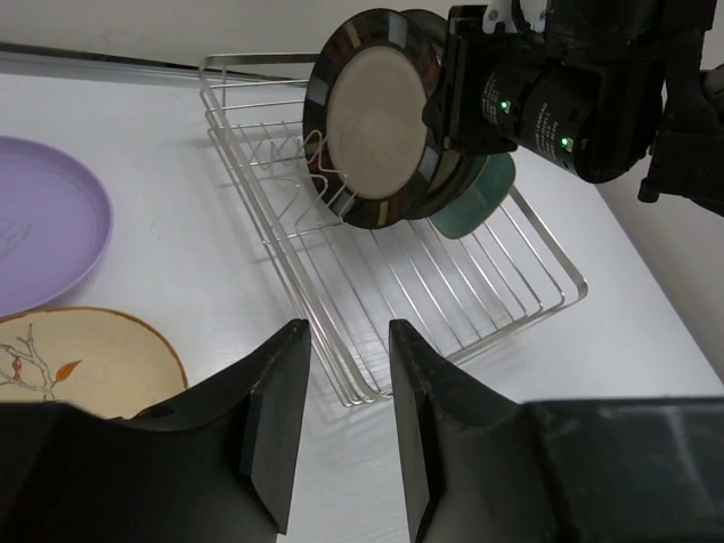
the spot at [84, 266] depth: 16.5 in
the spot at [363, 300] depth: 20.1 in
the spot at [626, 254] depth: 29.1 in
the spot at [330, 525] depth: 15.1 in
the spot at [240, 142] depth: 22.4 in
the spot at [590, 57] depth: 8.5 in
